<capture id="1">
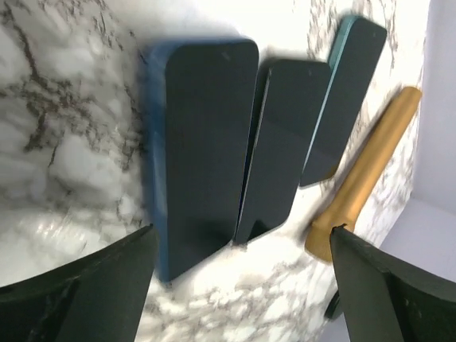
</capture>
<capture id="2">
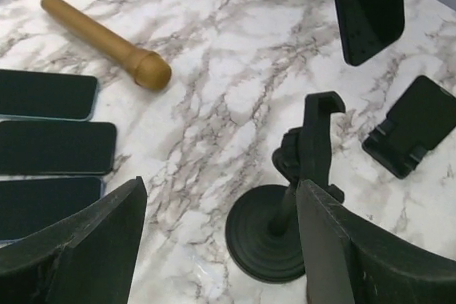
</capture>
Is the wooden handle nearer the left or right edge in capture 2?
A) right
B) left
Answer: B
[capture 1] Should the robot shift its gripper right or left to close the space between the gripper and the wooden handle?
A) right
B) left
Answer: A
